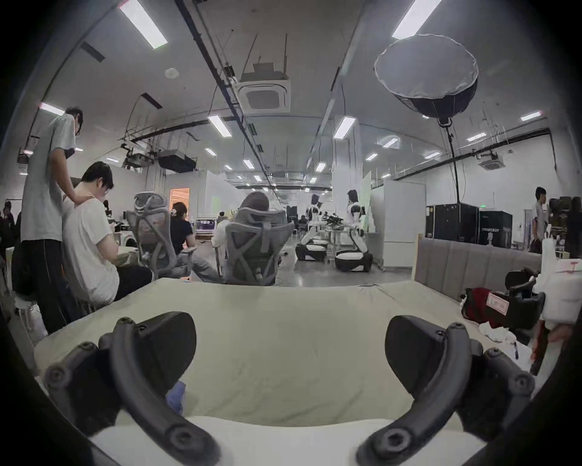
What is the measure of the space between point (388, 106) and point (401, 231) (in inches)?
184.09

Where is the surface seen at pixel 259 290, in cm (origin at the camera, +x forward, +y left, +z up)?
(106.2, 20.4, -36.5)

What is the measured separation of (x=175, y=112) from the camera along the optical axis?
4374 mm

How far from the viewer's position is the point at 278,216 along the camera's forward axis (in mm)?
1194

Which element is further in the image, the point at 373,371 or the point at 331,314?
the point at 331,314

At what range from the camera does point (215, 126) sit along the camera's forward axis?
3.727 meters

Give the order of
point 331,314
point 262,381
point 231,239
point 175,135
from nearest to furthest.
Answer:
1. point 262,381
2. point 331,314
3. point 231,239
4. point 175,135

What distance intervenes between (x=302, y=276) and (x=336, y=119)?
5965 millimetres

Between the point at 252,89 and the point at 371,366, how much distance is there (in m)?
3.671

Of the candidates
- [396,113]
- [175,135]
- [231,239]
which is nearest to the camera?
[231,239]

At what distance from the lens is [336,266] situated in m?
3.493

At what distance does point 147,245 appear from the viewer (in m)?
1.178

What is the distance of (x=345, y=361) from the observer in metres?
0.442

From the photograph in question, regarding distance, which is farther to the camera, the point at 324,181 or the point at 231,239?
the point at 324,181

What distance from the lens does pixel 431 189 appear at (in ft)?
19.275

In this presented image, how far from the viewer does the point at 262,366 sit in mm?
425

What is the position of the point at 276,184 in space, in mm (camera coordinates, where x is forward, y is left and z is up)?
(8519, 764, 2482)

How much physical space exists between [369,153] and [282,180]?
4536 mm

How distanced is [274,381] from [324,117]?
5778 mm

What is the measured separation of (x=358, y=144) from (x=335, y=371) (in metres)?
6.981

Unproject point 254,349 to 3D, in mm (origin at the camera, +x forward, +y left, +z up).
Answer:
(505, 129, -403)

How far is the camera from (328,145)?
6944mm

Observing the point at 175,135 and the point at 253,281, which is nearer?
the point at 253,281
